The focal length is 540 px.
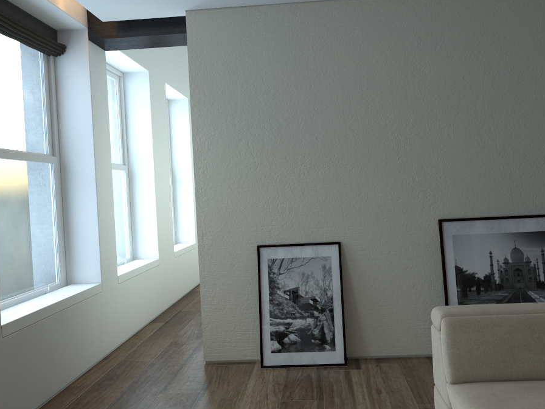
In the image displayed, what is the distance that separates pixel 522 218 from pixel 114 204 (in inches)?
170

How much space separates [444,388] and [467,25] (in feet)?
9.60

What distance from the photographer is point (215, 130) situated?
4574mm

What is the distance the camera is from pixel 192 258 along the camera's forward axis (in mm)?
8468

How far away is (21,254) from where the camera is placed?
4.30m

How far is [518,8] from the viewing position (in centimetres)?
433

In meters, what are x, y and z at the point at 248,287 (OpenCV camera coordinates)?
(-0.20, 0.70, 4.58)

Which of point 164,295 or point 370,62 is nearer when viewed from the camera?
point 370,62

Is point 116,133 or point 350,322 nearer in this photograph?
point 350,322

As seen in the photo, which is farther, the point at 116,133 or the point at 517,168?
the point at 116,133

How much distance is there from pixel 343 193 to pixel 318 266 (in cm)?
65

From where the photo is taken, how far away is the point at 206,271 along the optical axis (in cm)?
461

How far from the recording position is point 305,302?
445cm

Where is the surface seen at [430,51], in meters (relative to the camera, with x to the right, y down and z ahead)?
(1.30, -1.26, 4.40)

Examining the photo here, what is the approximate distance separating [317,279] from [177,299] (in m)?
3.54

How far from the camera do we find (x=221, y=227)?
4588 mm

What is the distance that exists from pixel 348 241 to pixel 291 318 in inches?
31.1

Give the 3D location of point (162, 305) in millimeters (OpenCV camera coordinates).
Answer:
(-1378, 1266, 6782)

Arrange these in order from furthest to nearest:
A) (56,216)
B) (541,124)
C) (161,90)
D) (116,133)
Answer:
(161,90) → (116,133) → (56,216) → (541,124)

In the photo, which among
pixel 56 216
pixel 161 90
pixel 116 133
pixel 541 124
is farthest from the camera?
pixel 161 90

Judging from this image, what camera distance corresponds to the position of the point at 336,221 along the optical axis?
14.8 feet

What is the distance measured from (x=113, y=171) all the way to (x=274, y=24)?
2801 mm

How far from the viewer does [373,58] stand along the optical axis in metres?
4.44
